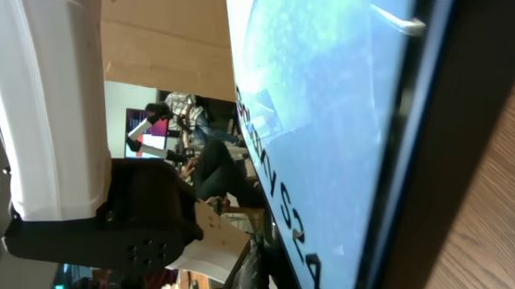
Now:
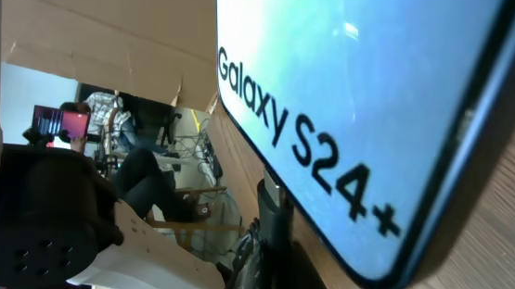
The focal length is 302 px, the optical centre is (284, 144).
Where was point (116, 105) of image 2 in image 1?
[190, 101]
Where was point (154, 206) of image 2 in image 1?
[228, 194]
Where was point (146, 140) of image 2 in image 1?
[218, 131]
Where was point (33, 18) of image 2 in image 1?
[121, 40]
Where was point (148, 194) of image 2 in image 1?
[222, 182]
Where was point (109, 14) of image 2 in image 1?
[178, 27]
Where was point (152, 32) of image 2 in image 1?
[215, 38]
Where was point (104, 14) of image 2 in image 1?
[174, 27]
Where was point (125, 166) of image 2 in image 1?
[202, 159]
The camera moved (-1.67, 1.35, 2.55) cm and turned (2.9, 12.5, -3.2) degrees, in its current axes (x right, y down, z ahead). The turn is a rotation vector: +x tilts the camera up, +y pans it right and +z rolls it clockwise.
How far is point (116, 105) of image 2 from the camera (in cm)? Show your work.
Match in image 1: (190, 101)
Lens distortion: small
Without the rotation = (190, 101) rotated by (-2.9, -12.5, 3.2) degrees = (115, 105)
Parallax in x = 115 - 116 = -1 px, too small to triangulate
Depth ≈ 337.3 cm
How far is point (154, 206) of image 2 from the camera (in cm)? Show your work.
Match in image 1: (228, 194)
Lens distortion: small
Without the rotation = (228, 194) rotated by (-2.9, -12.5, 3.2) degrees = (151, 209)
Parallax in x = 151 - 154 = -3 px, too small to triangulate
Depth ≈ 191.0 cm
